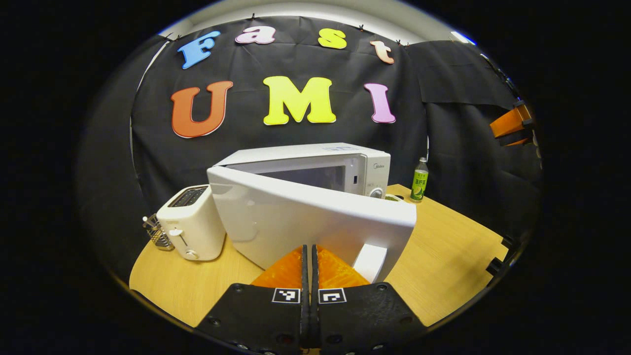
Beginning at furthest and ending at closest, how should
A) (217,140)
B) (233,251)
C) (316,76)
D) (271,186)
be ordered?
(316,76), (217,140), (233,251), (271,186)

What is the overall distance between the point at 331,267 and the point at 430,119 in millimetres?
1215

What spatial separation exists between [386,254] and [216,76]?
917 mm

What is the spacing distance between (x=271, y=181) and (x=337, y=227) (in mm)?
98

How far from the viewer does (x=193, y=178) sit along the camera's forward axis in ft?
1.857

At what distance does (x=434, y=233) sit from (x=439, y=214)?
0.153 m

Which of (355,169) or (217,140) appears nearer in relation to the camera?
(355,169)

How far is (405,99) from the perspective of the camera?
30.90 inches

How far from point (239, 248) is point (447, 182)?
1.182 metres

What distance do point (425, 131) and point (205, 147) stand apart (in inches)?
53.01

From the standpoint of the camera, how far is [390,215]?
0.358 feet

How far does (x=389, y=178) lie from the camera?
2.946 ft

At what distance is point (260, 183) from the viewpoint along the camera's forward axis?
177 millimetres

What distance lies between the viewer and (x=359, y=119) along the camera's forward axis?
0.770 meters

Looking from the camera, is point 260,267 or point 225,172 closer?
point 225,172

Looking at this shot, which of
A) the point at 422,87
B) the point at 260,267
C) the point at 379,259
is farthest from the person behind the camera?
the point at 422,87

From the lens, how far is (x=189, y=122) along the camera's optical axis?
50.1 centimetres

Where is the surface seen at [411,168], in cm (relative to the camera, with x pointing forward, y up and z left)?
(92.1, 9.0, -66.7)

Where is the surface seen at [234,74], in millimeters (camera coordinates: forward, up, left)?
(520, 578, 379)

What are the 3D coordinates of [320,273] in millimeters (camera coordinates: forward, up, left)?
(93, -75, -5)

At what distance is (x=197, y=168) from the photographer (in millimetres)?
566

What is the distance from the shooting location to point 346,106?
0.739 metres

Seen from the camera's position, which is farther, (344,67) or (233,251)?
(344,67)
